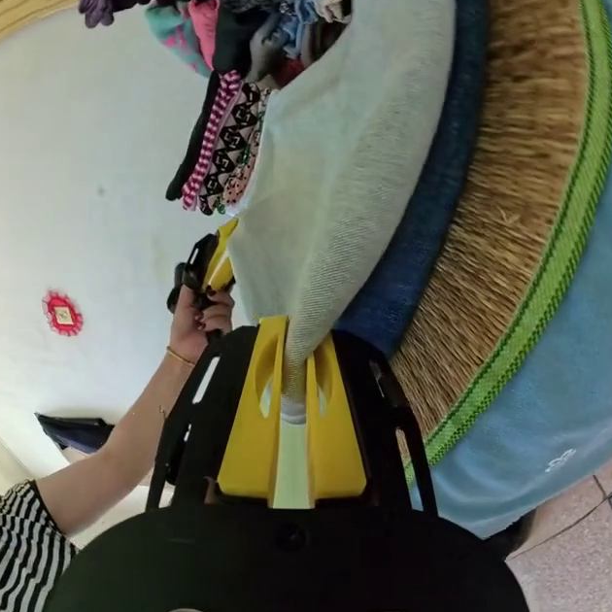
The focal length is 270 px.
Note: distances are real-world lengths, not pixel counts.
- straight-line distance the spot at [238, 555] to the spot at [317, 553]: 0.6 inches
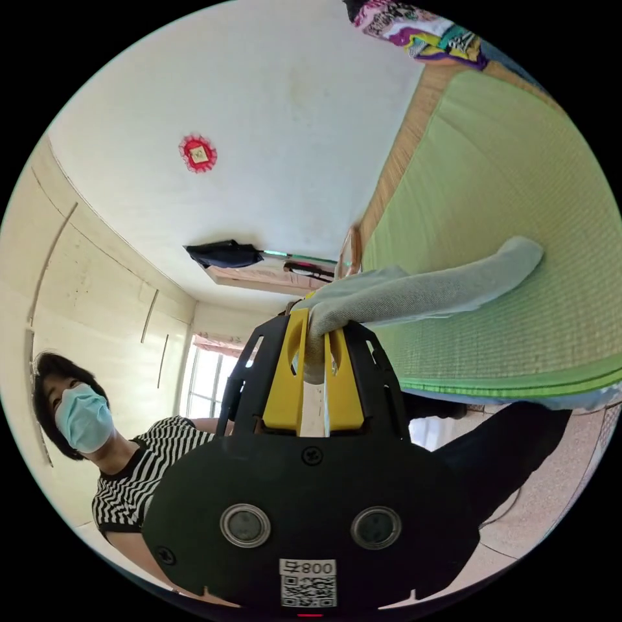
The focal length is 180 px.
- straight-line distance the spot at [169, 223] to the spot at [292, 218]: 58.4 inches
